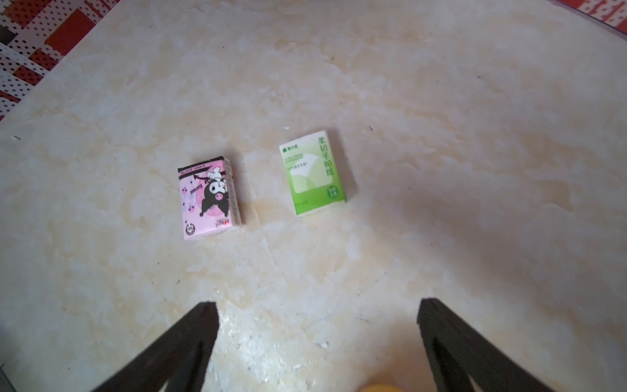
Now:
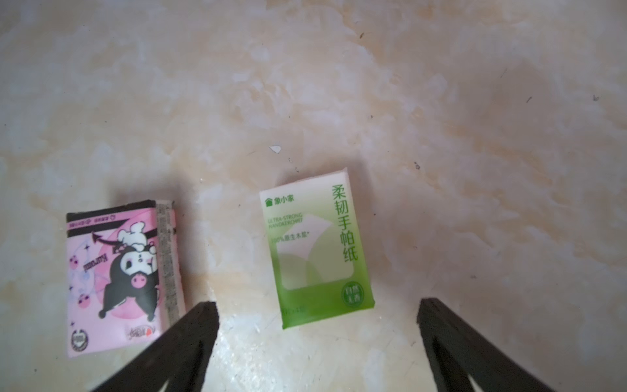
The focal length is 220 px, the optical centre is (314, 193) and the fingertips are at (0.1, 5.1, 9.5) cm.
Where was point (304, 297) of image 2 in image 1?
[307, 195]
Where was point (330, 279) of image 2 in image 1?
[320, 185]
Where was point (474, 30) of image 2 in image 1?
[400, 47]
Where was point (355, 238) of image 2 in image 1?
[332, 163]
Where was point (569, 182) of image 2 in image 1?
[466, 127]
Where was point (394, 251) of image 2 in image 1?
[360, 178]
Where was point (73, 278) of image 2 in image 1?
[185, 198]
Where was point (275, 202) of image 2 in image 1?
[288, 149]
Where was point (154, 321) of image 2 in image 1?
[228, 217]
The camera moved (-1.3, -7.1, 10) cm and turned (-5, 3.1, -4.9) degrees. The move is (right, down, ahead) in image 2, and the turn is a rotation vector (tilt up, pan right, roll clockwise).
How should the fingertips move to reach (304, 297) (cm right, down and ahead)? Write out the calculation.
Match in image 1: (307, 195)
Lens distortion: small
With the camera's turn undone = (307, 195) rotated by (5, -3.1, 4.9) degrees = (296, 175)
Shift in y = 175 - 297 = -122 px
Pixels from centre = 175 - 193 = -18 px
Depth = (focal length * move down - pixels from centre * move ahead) / shift = (220 * (-7.1) - (-18) * 10) / (-122) = (-1562 - (-180)) / (-122) = -1382 / (-122) = 11.3 cm
Right of the camera: about -0.5 cm
Down from the camera: about 5.0 cm
Offset = (right, down, depth) - fingertips = (-0.5, 5.0, 11.3) - (0.1, 5.1, 9.5) = (-0.6, -0.1, 1.8) cm
If I closed now, would that point be between the fingertips? no
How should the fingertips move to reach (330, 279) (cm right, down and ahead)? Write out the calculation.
Match in image 1: (320, 185)
Lens distortion: small
With the camera's turn undone = (320, 185) rotated by (5, -3.1, 4.9) degrees = (310, 166)
Shift in y = 166 - 279 = -113 px
Pixels from centre = 166 - 193 = -27 px
Depth = (focal length * move down - pixels from centre * move ahead) / shift = (220 * (-7.1) - (-27) * 10) / (-113) = (-1562 - (-270)) / (-113) = -1292 / (-113) = 11.4 cm
Right of the camera: about 0.9 cm
Down from the camera: about 4.1 cm
Offset = (right, down, depth) - fingertips = (0.9, 4.1, 11.4) - (0.1, 5.1, 9.5) = (0.8, -1.0, 1.9) cm
If I closed now, would that point be between the fingertips? no
